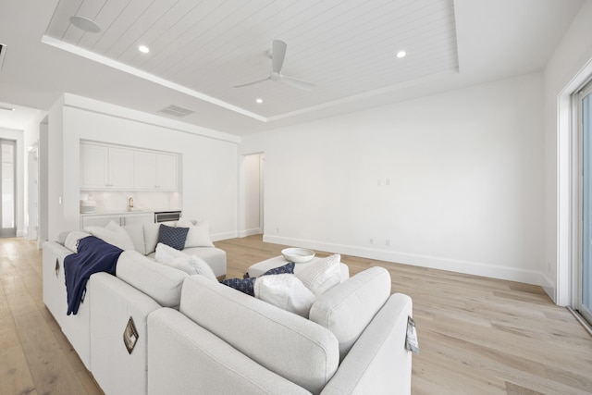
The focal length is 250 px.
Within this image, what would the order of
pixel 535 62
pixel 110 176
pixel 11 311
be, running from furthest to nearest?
pixel 110 176 > pixel 535 62 > pixel 11 311

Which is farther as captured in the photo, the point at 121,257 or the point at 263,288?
the point at 121,257

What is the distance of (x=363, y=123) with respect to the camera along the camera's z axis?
4797 millimetres

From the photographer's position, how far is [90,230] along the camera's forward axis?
2656 millimetres

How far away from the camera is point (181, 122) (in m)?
5.54

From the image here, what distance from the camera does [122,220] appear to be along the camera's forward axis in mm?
4707

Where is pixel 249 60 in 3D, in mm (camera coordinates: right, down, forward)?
(-590, -1730, 3195)

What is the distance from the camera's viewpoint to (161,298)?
128cm

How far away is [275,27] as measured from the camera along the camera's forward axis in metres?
2.58

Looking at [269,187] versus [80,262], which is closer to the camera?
[80,262]

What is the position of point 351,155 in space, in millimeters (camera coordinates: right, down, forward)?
(1081, -817, 4965)

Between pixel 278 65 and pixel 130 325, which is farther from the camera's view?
pixel 278 65

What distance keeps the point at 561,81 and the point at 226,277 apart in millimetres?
4495

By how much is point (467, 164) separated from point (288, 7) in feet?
10.8

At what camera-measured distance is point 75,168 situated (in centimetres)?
408

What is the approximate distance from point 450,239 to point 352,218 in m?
1.65

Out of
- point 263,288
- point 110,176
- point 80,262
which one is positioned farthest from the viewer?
point 110,176

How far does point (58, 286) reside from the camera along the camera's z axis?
2186 mm

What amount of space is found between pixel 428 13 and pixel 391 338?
281 cm

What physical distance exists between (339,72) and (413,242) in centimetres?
295

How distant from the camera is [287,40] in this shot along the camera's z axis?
110 inches

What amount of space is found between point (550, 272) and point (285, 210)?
4.49m

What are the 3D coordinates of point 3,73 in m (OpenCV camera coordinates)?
(-3.75, -1.59, 3.23)
